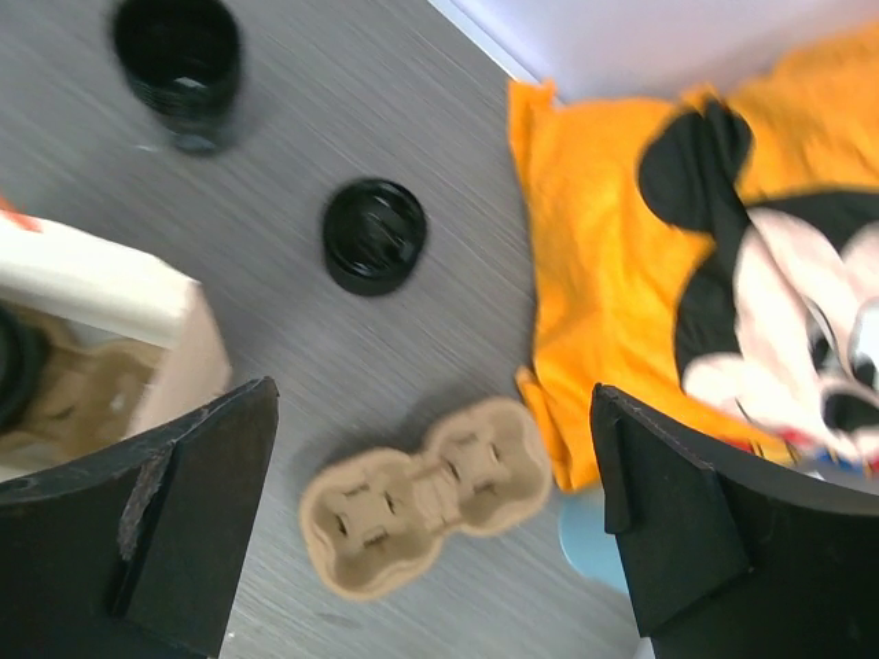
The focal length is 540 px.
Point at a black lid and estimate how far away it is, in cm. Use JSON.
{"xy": [374, 218], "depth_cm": 46.1}
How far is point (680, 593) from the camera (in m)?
0.09
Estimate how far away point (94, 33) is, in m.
0.47
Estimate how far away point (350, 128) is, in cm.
53.5
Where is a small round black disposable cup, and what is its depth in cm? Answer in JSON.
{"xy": [179, 47], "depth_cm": 42.7}
